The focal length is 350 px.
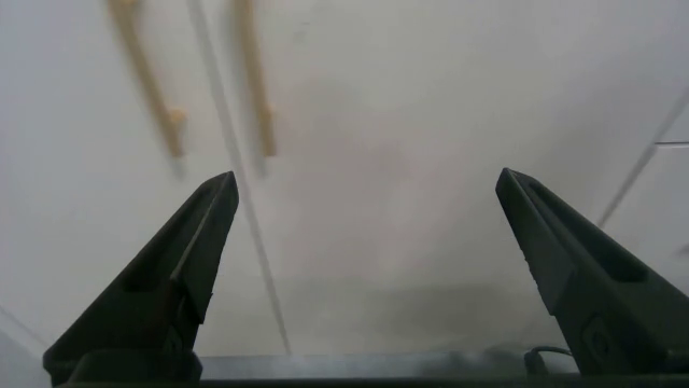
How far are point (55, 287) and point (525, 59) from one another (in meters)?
0.590

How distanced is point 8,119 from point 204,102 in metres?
0.160

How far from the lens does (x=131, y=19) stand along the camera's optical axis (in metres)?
0.244

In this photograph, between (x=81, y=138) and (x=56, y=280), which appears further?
(x=56, y=280)

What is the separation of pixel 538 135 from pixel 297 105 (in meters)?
0.227

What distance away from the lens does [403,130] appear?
0.320 m

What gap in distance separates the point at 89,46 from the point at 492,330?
675 millimetres

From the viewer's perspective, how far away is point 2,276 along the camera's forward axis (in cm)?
42.3

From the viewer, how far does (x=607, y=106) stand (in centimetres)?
31.4

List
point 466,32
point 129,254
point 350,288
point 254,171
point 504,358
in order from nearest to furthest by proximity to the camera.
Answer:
1. point 466,32
2. point 254,171
3. point 129,254
4. point 350,288
5. point 504,358

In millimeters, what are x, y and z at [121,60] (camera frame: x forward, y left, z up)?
(262, 168, 104)

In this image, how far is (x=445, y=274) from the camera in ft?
1.585

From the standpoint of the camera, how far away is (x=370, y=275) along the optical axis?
475mm

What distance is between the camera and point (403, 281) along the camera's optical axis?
49.0cm

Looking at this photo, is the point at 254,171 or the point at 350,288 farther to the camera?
the point at 350,288

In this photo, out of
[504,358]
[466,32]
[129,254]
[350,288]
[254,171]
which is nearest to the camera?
[466,32]

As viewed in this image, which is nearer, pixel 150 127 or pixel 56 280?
pixel 150 127

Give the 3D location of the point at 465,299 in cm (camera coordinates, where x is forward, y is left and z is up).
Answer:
(53.7, -18.6, -15.4)

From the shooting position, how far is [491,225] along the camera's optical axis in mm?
417

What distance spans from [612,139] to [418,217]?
8.01 inches

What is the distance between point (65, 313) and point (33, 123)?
1.094ft

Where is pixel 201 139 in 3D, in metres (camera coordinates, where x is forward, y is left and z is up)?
(0.311, 0.126, 0.052)

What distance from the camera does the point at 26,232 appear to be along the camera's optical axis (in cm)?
37.4
